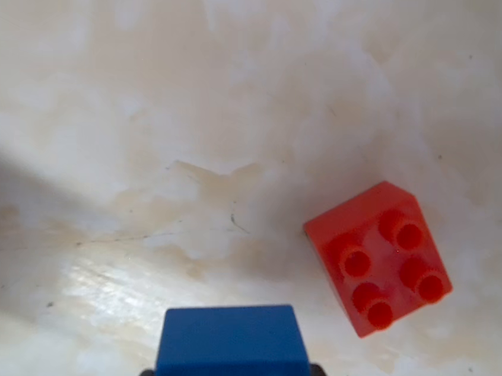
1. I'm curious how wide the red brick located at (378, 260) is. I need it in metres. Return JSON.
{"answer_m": 0.031}
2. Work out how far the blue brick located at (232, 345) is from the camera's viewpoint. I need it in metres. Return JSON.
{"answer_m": 0.088}
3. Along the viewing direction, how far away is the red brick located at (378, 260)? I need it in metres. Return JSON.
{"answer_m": 0.118}
